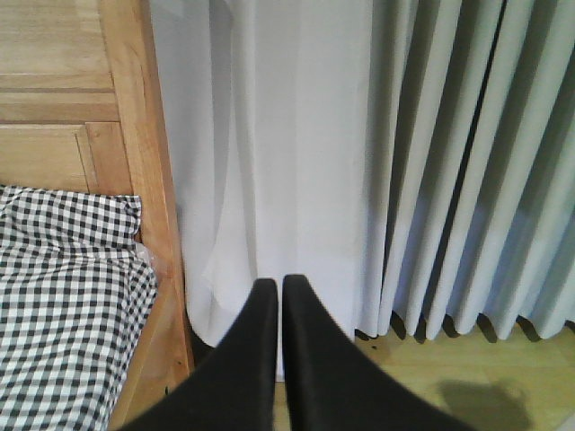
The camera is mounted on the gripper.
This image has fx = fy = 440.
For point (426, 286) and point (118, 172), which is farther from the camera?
point (426, 286)

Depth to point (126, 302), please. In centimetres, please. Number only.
72.3

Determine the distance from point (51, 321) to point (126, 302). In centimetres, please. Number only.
10.8

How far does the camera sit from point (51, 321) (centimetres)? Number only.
66.2

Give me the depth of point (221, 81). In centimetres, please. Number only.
89.8

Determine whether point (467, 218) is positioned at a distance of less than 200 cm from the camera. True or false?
True.

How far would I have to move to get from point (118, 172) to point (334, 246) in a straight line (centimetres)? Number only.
48.3

